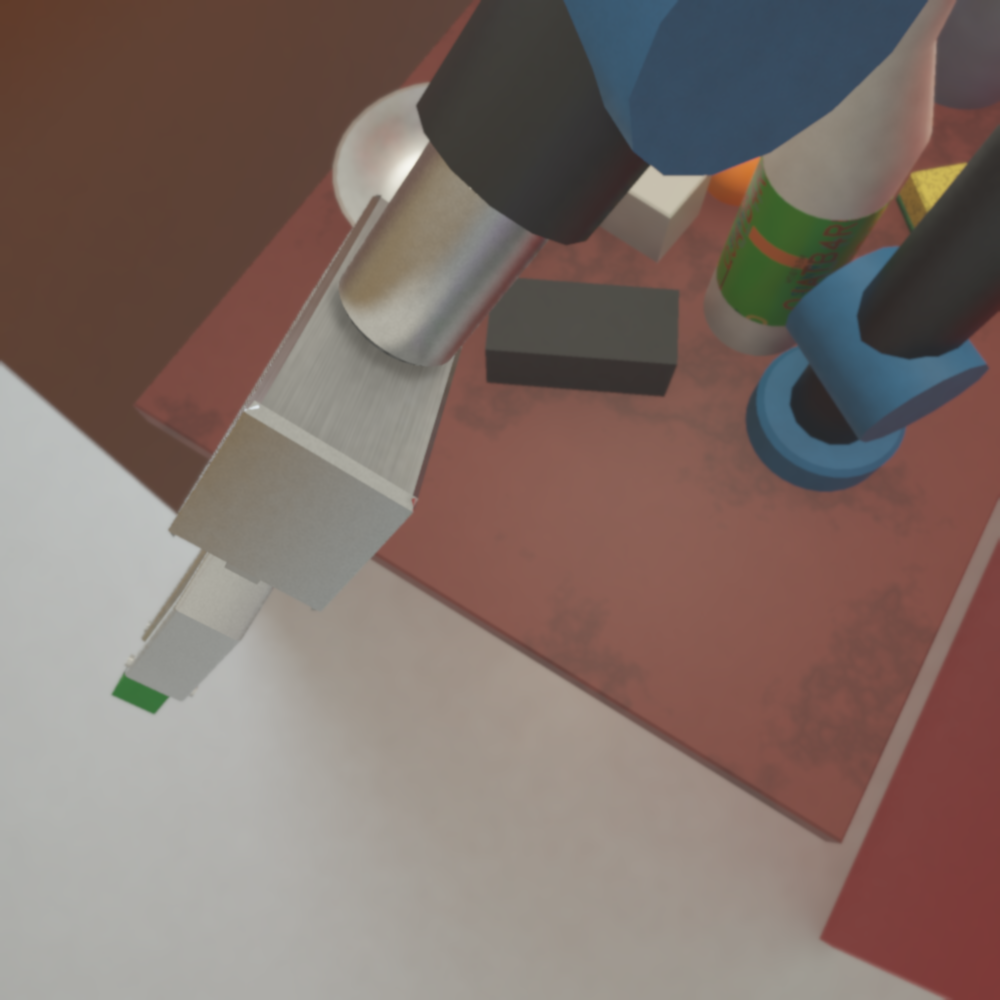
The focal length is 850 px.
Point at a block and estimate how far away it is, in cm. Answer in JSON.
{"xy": [584, 337], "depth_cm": 55.3}
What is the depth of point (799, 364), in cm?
56.0
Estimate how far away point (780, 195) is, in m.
0.47
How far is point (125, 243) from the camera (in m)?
0.79
